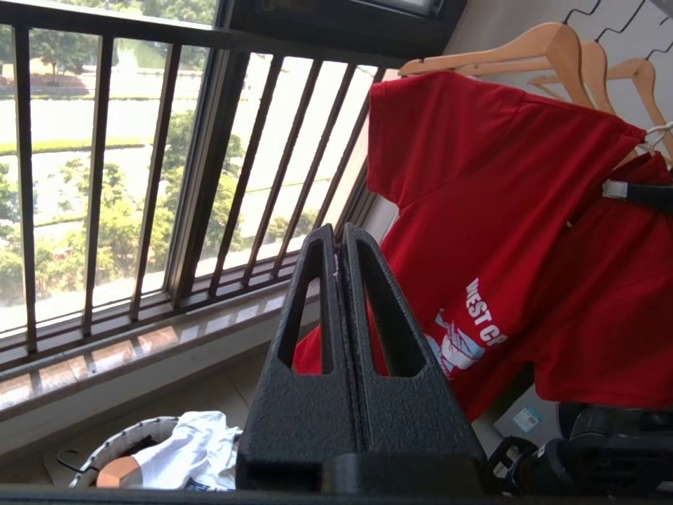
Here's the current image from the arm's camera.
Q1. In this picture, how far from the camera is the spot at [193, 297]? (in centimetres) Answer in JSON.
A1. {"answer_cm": 131.6}

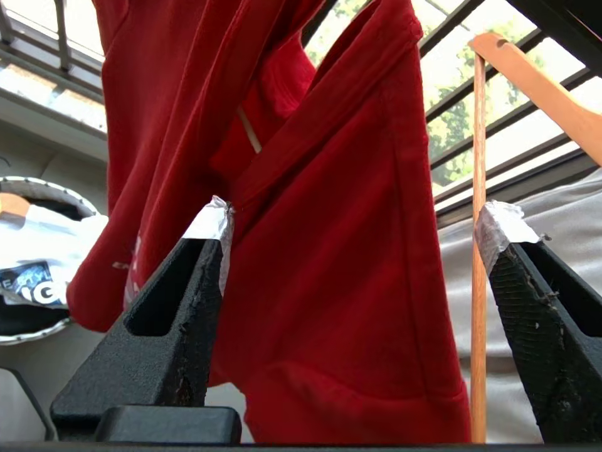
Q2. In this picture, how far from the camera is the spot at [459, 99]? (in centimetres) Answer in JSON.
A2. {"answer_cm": 79.3}

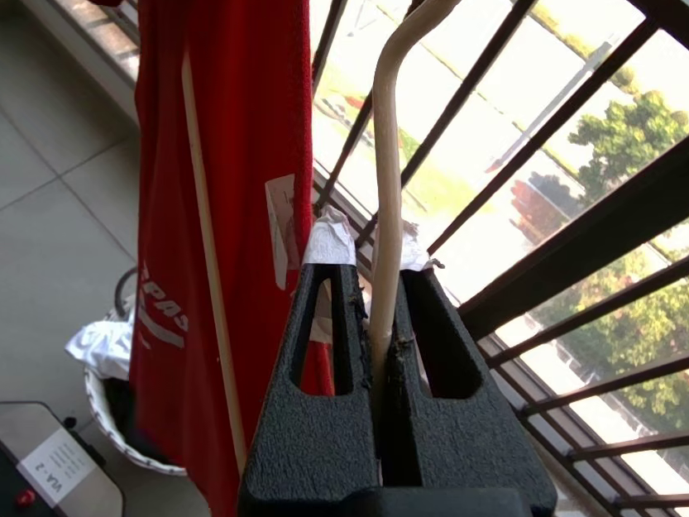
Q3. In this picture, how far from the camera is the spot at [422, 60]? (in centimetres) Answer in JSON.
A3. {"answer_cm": 81.8}

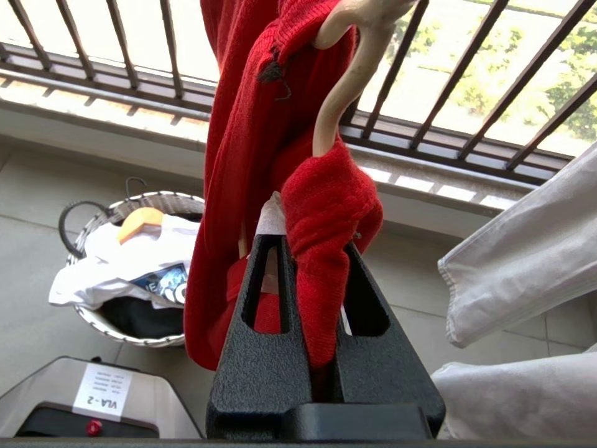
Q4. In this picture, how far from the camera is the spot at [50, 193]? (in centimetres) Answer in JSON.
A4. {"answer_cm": 118.5}

